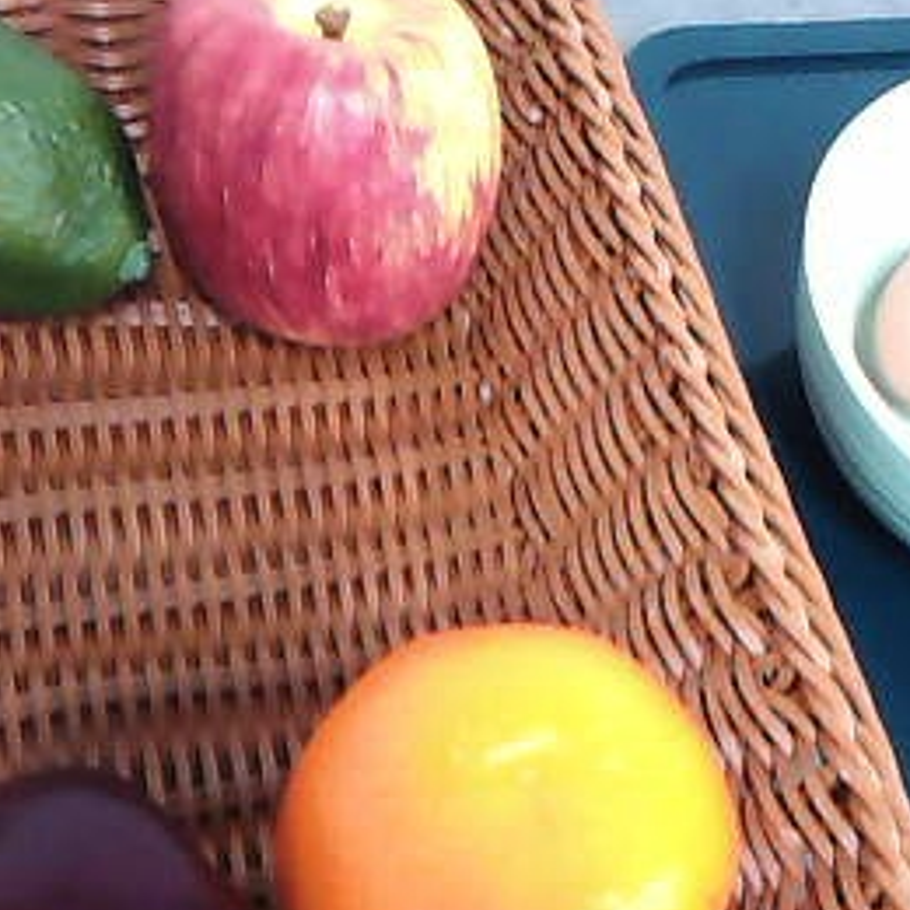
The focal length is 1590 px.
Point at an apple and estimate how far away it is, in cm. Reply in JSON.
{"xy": [327, 113], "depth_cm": 29.4}
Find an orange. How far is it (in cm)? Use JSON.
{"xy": [505, 813], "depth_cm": 24.7}
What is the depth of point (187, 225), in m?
0.32
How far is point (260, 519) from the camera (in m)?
0.33
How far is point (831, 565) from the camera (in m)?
0.37
